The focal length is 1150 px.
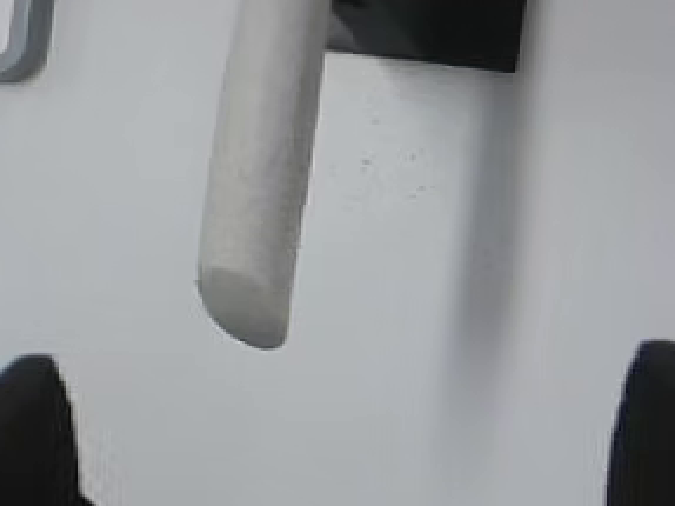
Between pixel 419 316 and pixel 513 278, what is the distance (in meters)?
0.033

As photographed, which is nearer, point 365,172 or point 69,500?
point 69,500

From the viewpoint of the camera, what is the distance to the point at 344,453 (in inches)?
14.98

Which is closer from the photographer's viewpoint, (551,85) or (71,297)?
(551,85)

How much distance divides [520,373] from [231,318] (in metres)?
0.148

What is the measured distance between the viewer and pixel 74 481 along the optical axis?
12.2 centimetres

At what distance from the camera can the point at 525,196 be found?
368 mm

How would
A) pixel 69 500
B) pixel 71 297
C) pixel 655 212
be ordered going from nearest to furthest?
pixel 69 500
pixel 655 212
pixel 71 297

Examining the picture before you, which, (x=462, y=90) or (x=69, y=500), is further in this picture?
(x=462, y=90)

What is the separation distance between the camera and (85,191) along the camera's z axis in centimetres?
39.9

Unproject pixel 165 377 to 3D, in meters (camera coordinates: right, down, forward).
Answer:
(-0.058, 0.042, 0.393)

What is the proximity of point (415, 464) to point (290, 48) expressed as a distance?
0.180 m

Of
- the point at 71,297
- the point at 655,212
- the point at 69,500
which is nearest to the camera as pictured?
the point at 69,500

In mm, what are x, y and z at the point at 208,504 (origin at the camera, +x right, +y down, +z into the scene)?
(-43, 84, 390)

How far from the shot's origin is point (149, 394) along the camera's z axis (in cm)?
39.4

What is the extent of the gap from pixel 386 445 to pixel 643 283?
9.7 centimetres

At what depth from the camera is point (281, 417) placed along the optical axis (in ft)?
1.263

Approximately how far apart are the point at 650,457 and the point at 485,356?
26.4 cm

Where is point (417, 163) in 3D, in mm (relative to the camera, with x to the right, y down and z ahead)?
(26, -29, 375)

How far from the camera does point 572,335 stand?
365 millimetres

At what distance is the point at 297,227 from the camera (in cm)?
24.6

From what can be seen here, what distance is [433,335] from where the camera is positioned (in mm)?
374

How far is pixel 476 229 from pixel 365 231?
36 millimetres
